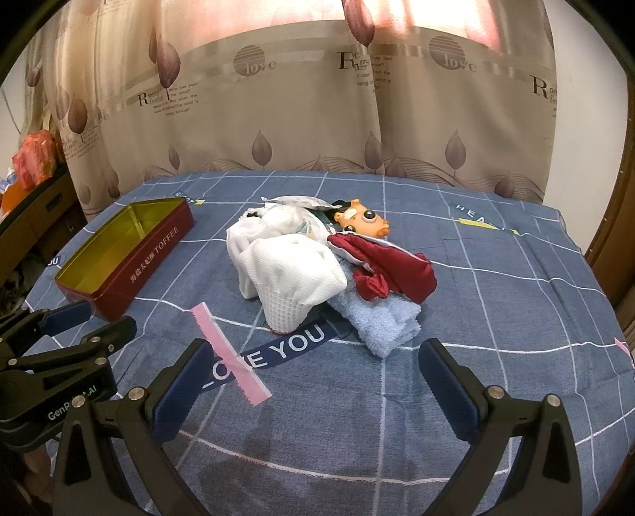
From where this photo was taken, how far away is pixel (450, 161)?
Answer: 44.3 centimetres
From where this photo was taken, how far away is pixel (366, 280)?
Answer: 18.6 centimetres
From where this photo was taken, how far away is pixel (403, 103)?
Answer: 37.4 centimetres
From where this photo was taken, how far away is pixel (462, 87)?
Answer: 31.8 centimetres
